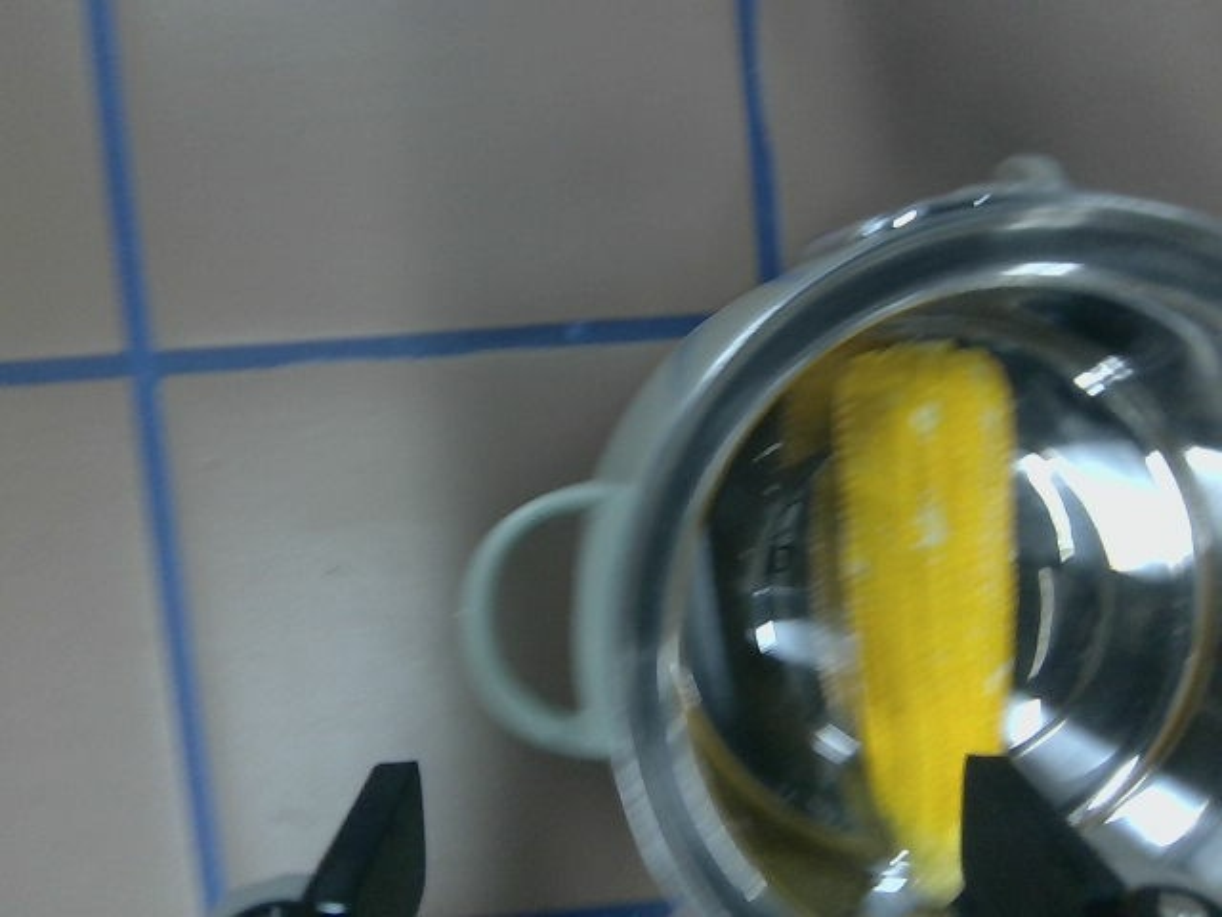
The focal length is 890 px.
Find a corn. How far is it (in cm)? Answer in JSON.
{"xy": [928, 650], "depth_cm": 31.1}
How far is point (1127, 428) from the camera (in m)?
0.339
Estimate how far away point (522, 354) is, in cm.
33.8
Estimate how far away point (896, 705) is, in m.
0.318
